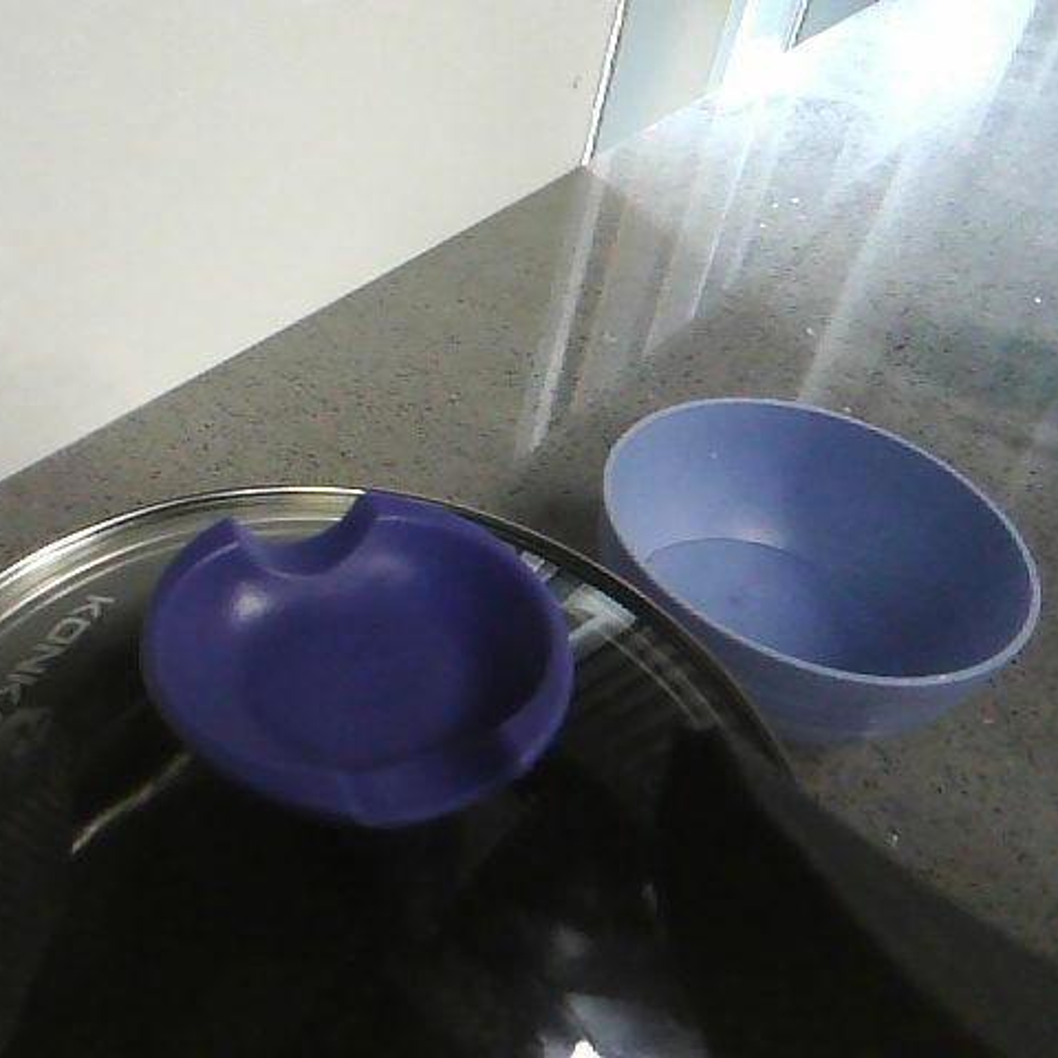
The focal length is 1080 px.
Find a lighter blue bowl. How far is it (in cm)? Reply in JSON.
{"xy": [860, 585], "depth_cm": 44.0}
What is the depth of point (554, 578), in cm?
23.1
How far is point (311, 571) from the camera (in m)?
0.171
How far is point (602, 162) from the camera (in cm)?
77.9
